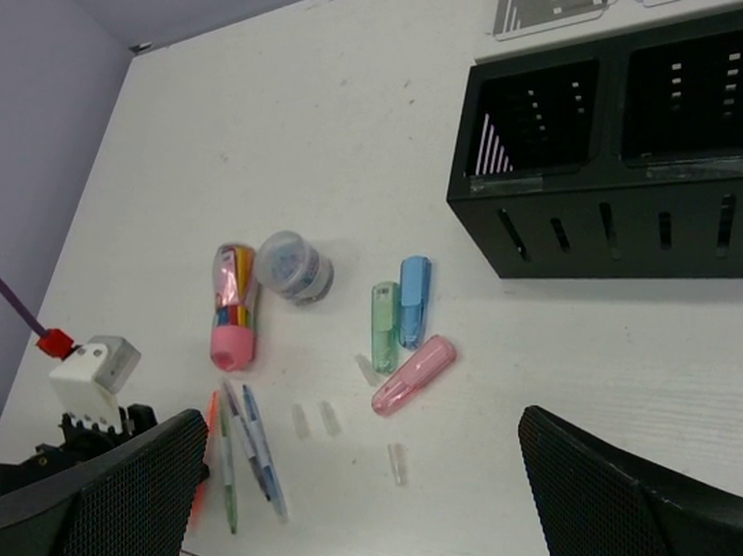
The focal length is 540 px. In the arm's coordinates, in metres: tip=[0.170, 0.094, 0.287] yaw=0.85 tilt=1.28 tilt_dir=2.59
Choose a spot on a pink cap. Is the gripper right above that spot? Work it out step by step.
Pink cap: pixel (233, 347)
Where the gripper would land: (564, 482)
Error right in the picture ≈ -0.289 m
Error up in the picture ≈ 0.140 m
Picture right, in the arm's axes = (cos(yaw), sin(yaw)) = (cos(0.85), sin(0.85)) = (0.660, 0.751)
Picture up, in the arm's axes = (-sin(yaw), cos(yaw)) = (-0.751, 0.660)
Move = error right × picture right + error up × picture up = -0.289 × (0.660, 0.751) + 0.140 × (-0.751, 0.660) = (-0.296, -0.125) m
Target = tip + move = (0.170, 0.094) + (-0.296, -0.125) = (-0.126, -0.031) m
Length of the move = √((-0.296)² + (-0.125)²) = 0.321 m
Lined up (within 0.02 m)? 0.321 ≥ 0.02, so no
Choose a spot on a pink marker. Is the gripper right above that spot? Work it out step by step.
Pink marker: pixel (411, 377)
Where the gripper would land: (564, 482)
Error right in the picture ≈ -0.110 m
Error up in the picture ≈ 0.090 m
Picture right, in the arm's axes = (cos(yaw), sin(yaw)) = (cos(0.85), sin(0.85)) = (0.660, 0.751)
Picture up, in the arm's axes = (-sin(yaw), cos(yaw)) = (-0.751, 0.660)
Move = error right × picture right + error up × picture up = -0.110 × (0.660, 0.751) + 0.090 × (-0.751, 0.660) = (-0.140, -0.023) m
Target = tip + move = (0.170, 0.094) + (-0.140, -0.023) = (0.030, 0.071) m
Length of the move = √((-0.140)² + (-0.023)²) = 0.142 m
Lined up (within 0.02 m)? 0.142 ≥ 0.02, so no
